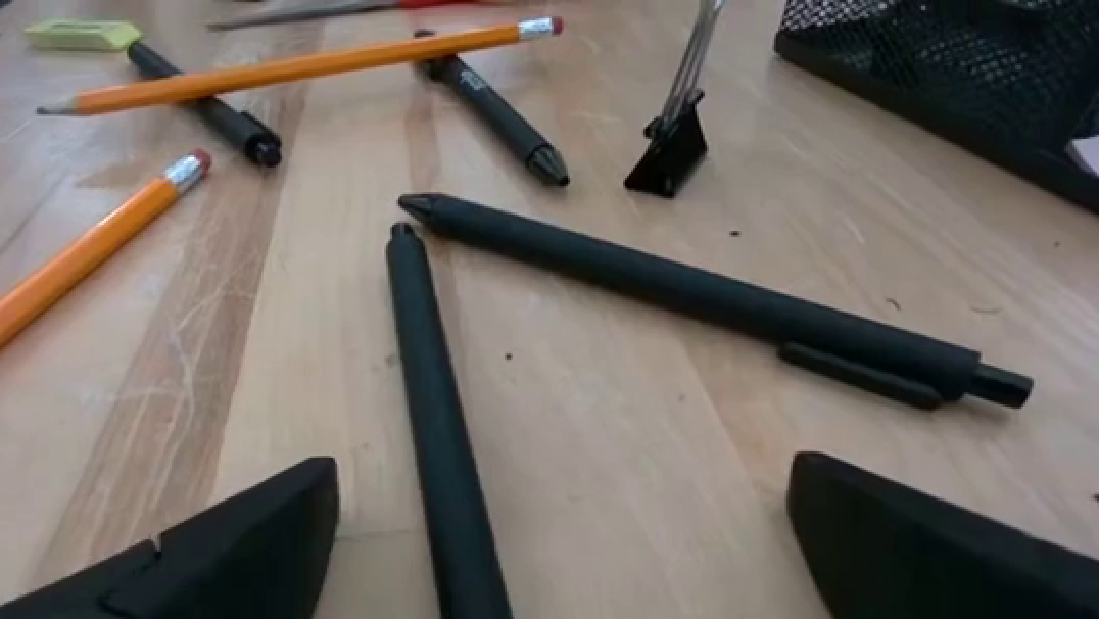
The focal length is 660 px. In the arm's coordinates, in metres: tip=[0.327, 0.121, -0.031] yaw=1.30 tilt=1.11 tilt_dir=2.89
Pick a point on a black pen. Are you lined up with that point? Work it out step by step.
Black pen: at (450, 511)
Going straight down, the gripper lands at: (559, 499)
Gap right in the picture ≈ -0.018 m
Gap up in the picture ≈ -0.007 m
Picture right, in the arm's axes = (cos(yaw), sin(yaw)) = (cos(1.30), sin(1.30)) = (0.267, 0.964)
Picture up, in the arm's axes = (-sin(yaw), cos(yaw)) = (-0.964, 0.267)
Move = gap right · picture right + gap up · picture up = -0.018 · (0.267, 0.964) + (-0.007) · (-0.964, 0.267) = (0.002, -0.019) m
Target = tip + move = (0.327, 0.121) + (0.002, -0.019) = (0.329, 0.102) m
Distance to move = √(0.002² + (-0.019)²) = 0.019 m
Lined up (within 0.02 m)? 0.019 < 0.02, so yes
